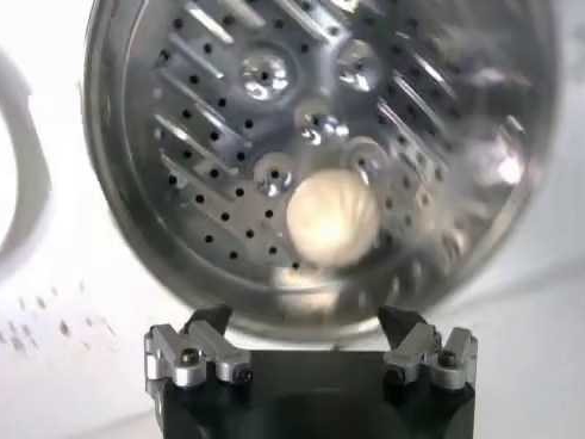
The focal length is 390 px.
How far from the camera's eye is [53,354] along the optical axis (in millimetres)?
462

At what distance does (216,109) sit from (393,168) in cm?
16.0

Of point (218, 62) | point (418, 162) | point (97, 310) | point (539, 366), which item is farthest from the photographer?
point (97, 310)

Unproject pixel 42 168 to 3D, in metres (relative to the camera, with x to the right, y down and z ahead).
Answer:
(-0.265, -0.054, 0.406)

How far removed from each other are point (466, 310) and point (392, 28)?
1.226 ft

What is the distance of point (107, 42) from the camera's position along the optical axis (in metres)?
0.226

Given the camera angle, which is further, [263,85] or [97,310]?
[97,310]

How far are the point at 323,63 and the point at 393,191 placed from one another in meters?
0.125

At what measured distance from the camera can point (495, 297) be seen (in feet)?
1.715

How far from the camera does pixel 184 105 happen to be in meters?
0.294

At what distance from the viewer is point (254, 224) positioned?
327 mm

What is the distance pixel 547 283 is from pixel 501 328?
0.104m

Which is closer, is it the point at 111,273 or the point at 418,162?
the point at 418,162

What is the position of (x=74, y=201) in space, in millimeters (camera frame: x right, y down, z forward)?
(-240, -20, 423)

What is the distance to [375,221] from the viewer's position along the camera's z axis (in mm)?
328

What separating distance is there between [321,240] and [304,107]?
107 millimetres

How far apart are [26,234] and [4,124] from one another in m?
0.116

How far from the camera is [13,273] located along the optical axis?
1.388 ft

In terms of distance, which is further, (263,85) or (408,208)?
(408,208)

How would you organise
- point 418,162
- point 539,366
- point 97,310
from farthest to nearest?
point 97,310 > point 539,366 > point 418,162

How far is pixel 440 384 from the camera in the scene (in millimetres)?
149

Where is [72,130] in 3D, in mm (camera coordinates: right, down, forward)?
(-232, -93, 405)

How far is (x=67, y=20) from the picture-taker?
0.379 metres
